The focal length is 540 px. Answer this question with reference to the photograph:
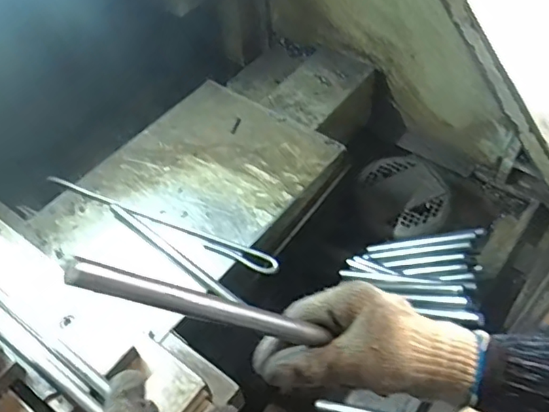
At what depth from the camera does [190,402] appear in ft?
1.800

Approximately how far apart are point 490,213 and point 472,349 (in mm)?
743

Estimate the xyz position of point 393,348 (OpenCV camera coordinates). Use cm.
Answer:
(8.0, 9.5, 36.3)

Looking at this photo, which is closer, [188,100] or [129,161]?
[129,161]

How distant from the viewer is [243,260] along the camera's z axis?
717 millimetres

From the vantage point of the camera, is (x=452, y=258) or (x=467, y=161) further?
(x=467, y=161)

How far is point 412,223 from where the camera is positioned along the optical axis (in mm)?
931

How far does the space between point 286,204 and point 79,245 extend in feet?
0.972

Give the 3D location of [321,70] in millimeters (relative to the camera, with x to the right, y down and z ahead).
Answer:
(91, -260, 1039)

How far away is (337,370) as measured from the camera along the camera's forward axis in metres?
0.362

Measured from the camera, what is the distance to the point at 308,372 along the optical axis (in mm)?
364

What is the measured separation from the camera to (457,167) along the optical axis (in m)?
1.072

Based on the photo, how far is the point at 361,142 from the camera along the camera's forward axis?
119.7 centimetres

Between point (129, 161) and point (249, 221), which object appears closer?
point (249, 221)

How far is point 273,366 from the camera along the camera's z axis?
0.369 m

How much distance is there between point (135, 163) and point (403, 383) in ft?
1.980

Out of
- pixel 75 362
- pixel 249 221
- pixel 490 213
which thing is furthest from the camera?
pixel 490 213

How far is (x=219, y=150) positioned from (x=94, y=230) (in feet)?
0.748

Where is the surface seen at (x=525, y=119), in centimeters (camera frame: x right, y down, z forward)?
(19.3, -6.6, 41.6)

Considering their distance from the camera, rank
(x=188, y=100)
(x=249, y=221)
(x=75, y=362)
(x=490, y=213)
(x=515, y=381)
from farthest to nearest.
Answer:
(x=490, y=213)
(x=188, y=100)
(x=249, y=221)
(x=75, y=362)
(x=515, y=381)

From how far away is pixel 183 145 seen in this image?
87.2 centimetres

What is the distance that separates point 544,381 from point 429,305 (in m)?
0.355

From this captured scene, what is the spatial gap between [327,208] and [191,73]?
0.491 m
